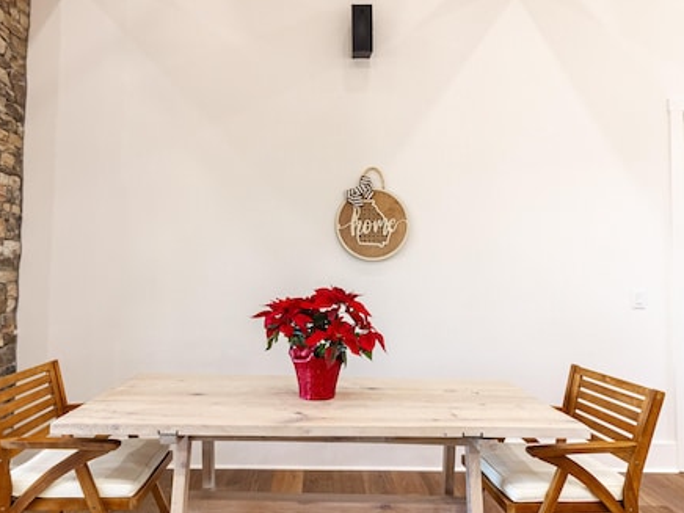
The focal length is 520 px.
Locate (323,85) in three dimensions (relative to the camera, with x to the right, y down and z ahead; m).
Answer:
(-0.12, -1.06, 3.18)

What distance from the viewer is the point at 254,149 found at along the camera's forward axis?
10.4 ft

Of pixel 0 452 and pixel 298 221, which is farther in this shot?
pixel 298 221

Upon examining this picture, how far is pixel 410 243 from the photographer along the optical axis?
10.5 feet

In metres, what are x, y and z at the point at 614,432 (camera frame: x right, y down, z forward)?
(1.03, 0.66, 2.02)

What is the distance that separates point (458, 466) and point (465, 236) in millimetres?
1383

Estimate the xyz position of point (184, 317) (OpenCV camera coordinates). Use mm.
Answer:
(-965, 371, 3123)

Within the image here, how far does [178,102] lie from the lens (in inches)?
124

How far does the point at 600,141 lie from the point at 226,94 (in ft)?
7.70

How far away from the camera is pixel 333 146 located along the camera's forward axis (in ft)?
10.4

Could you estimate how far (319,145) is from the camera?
125 inches

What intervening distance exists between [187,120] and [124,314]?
126cm

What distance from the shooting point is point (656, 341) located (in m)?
3.26

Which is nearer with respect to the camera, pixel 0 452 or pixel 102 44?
pixel 0 452

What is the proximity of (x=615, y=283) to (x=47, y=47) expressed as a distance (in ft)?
12.5

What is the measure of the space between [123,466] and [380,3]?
9.52 ft

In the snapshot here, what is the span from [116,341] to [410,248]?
1878 mm

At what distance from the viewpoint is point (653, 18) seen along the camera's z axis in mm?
3300

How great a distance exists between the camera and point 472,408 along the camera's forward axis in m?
1.90

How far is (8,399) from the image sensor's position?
1.84 metres

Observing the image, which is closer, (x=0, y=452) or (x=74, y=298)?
(x=0, y=452)
